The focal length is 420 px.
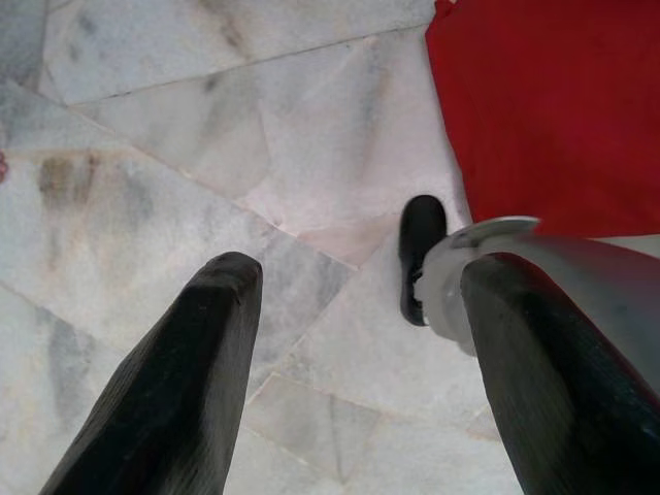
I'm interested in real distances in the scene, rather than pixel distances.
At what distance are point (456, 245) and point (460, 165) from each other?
0.28 metres

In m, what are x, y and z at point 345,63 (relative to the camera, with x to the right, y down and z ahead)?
(0.017, -0.279, 0.621)

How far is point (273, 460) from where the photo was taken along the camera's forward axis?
0.68 metres

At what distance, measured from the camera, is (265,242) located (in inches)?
25.69

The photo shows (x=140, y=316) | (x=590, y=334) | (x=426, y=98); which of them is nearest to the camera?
(x=590, y=334)

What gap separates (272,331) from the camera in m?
0.67

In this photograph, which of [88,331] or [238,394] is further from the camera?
[88,331]

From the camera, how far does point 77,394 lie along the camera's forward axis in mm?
708

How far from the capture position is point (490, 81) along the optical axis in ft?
1.61

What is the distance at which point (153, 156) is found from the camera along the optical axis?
0.66 meters

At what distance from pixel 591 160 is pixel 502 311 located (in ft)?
1.27

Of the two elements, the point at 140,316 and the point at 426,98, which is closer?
the point at 426,98

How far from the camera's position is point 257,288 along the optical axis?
0.10 meters

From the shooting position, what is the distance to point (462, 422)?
0.65 m

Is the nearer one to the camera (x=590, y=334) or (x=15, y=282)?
(x=590, y=334)

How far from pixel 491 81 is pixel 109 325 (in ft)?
2.22

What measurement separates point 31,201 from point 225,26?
0.43 meters

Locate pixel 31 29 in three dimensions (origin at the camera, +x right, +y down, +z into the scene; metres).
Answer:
(-0.481, -0.351, 0.657)

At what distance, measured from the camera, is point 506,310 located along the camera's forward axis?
0.261ft

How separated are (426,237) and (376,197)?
9.8 cm

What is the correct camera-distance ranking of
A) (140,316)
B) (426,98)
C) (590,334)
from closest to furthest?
(590,334) < (426,98) < (140,316)

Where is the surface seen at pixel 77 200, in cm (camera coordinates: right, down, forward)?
(-41.9, -8.1, 67.5)

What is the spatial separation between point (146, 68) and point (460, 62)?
0.47m
